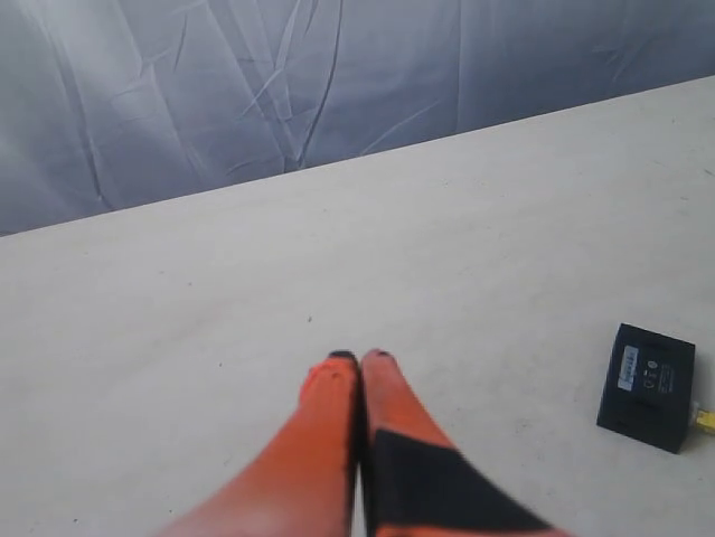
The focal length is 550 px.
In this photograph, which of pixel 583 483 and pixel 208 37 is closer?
pixel 583 483

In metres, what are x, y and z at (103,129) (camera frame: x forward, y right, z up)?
(0.672, -0.311, 0.171)

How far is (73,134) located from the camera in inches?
26.07

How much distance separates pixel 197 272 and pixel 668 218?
46.5 centimetres

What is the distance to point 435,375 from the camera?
1.436 feet

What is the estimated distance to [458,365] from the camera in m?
0.443

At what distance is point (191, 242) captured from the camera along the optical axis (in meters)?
0.570

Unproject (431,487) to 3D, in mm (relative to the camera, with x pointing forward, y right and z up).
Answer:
(71, 9, -27)

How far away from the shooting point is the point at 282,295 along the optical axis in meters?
0.508

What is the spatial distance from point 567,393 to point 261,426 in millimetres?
230

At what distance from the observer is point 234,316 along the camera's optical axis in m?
0.495

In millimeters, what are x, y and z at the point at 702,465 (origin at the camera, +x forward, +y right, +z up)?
(376, 229, -131)

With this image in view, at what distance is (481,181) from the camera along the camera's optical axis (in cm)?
61.0

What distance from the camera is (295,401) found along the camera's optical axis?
43.0 cm

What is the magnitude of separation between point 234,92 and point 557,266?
44.7cm

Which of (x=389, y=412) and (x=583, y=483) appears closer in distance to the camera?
(x=389, y=412)

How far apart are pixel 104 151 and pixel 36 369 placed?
1.060 feet

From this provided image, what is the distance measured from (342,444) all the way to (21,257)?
23.54 inches

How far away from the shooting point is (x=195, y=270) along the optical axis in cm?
54.0

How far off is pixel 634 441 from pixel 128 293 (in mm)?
439

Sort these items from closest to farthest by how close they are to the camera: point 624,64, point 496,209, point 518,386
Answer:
point 518,386
point 496,209
point 624,64

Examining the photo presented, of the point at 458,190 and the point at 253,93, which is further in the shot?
the point at 253,93

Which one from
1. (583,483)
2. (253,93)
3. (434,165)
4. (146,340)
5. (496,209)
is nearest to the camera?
(583,483)
